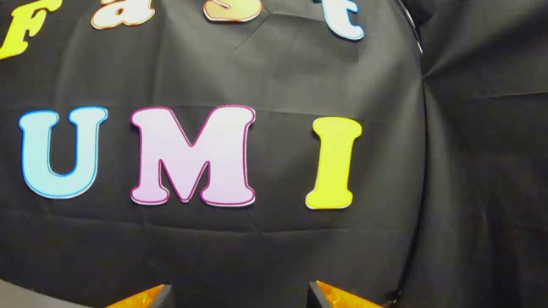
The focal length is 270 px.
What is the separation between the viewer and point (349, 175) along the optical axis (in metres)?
0.518

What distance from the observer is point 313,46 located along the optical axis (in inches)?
20.47

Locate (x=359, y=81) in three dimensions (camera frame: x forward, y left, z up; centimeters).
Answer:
(54.2, -18.4, 17.7)

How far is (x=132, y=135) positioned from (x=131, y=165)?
63mm

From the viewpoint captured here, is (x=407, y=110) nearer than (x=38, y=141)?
No

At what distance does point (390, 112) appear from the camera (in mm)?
543

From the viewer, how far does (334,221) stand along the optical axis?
50.8 cm

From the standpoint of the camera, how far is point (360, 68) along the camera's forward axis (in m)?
0.546

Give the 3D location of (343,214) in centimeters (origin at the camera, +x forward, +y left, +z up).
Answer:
(51.3, -13.9, -13.4)

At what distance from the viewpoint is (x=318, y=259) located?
0.493 metres

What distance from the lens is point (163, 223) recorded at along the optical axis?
454mm

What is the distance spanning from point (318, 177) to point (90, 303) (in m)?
0.582

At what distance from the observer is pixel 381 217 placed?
524mm

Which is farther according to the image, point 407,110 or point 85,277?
point 407,110

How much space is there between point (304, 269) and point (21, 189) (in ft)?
2.094

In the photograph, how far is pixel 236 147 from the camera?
483 mm

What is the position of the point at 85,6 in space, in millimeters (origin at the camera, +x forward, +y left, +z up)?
(436, 431, 423)

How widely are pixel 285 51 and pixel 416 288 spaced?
68.1cm

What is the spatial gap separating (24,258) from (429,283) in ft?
3.159

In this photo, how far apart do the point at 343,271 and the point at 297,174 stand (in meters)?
0.252
